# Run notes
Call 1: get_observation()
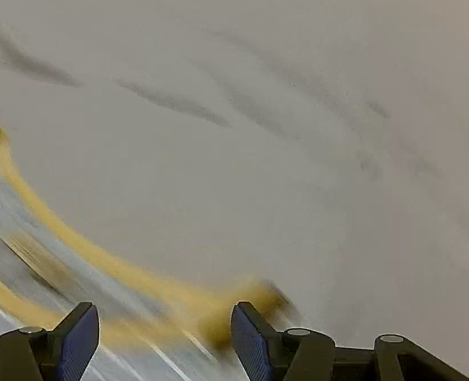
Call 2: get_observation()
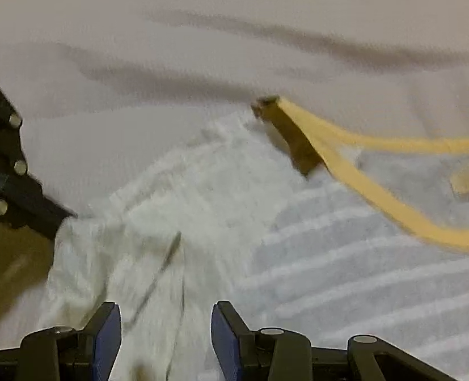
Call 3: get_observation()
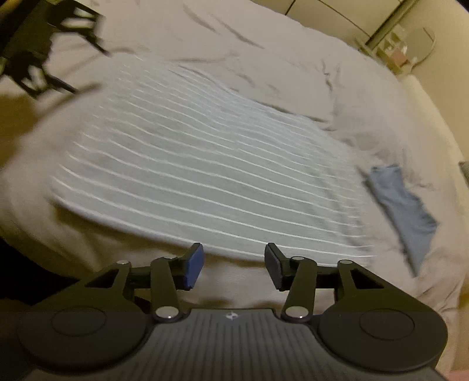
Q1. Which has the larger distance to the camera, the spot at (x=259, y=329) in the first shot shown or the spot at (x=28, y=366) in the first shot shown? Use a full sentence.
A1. The spot at (x=259, y=329) in the first shot shown is deeper.

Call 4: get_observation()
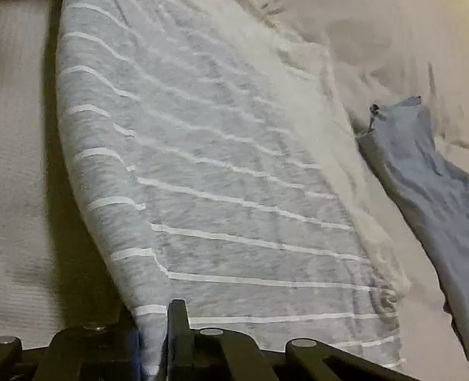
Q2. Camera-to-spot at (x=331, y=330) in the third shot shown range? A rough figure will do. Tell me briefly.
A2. Its depth is about 2 inches.

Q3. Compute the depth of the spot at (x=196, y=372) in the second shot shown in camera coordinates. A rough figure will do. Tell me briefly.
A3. 6 inches or so.

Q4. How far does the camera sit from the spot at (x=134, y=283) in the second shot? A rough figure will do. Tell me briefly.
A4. That's 7 inches.

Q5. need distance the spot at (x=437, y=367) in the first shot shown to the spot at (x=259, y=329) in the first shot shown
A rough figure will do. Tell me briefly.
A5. Best guess: 2 inches.

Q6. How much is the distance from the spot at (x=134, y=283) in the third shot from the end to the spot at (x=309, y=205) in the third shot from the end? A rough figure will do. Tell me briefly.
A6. 3 inches

